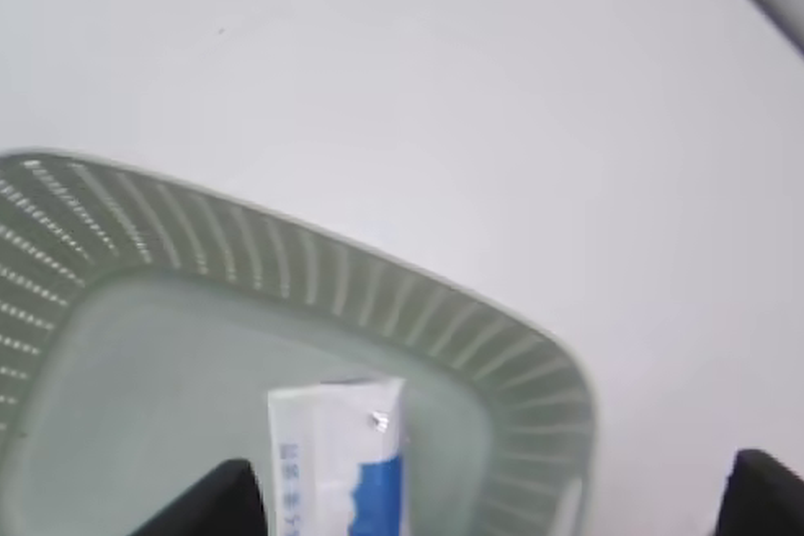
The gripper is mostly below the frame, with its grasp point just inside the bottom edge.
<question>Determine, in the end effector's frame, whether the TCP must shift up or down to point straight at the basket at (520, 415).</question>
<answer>down</answer>
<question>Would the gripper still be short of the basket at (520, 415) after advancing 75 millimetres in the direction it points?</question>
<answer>yes</answer>
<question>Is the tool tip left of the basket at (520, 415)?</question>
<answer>yes</answer>
